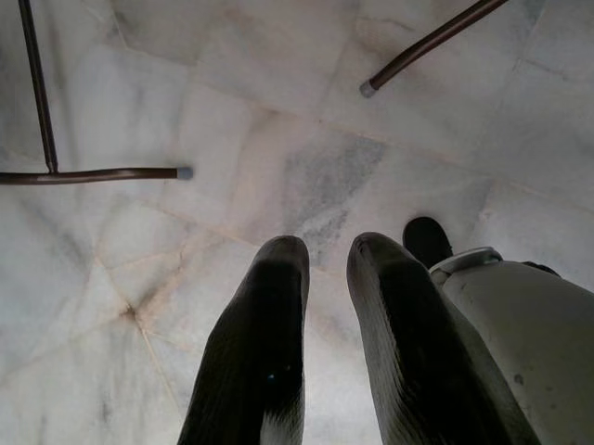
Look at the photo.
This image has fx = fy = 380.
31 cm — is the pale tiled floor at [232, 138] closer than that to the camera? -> No.
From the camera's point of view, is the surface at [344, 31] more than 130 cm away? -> No.
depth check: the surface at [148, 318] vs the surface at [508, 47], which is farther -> The surface at [148, 318].
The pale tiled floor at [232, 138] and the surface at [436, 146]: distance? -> 38.0 cm.
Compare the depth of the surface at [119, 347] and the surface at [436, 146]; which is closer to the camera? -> The surface at [436, 146].
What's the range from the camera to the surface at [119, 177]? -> 69.2 cm.
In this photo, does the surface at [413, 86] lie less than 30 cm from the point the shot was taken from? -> No.
